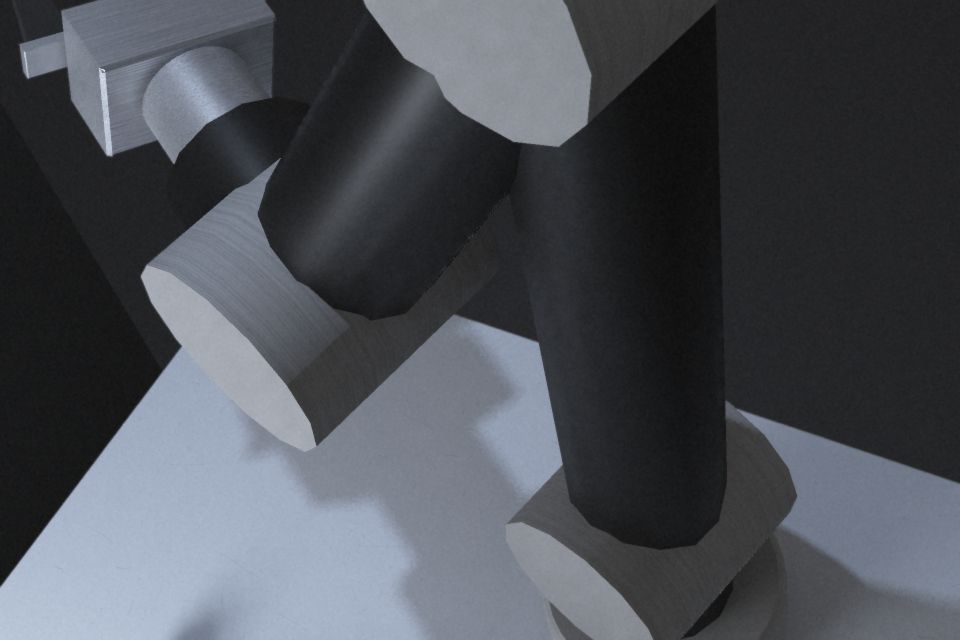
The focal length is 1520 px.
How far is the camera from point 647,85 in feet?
1.565

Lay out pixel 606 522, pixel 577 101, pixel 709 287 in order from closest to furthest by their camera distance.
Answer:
pixel 577 101 → pixel 709 287 → pixel 606 522

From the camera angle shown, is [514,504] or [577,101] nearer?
[577,101]

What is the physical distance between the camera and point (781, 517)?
78.0 centimetres

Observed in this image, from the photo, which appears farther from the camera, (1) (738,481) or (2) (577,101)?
(1) (738,481)

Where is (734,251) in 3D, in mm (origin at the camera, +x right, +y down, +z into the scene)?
(345, -93, 2069)

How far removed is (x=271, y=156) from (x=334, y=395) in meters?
0.106

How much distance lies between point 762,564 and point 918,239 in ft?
4.246

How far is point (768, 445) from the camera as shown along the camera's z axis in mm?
757

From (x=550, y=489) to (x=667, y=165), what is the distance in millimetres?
286

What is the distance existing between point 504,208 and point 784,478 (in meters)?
1.456

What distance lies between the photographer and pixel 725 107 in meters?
2.234

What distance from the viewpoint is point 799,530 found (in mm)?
874

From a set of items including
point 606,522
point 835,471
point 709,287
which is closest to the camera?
point 709,287

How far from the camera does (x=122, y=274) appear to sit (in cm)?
225.4

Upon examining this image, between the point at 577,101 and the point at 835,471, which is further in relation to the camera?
the point at 835,471

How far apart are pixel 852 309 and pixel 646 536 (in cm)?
132.7

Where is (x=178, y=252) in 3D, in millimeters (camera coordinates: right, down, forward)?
(-120, -27, 607)

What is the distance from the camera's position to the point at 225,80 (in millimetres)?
675

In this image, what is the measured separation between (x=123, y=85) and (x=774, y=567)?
42.3 cm

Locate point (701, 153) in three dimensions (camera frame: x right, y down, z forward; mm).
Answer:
(76, -57, 522)

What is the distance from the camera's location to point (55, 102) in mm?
2520

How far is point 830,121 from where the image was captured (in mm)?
2180
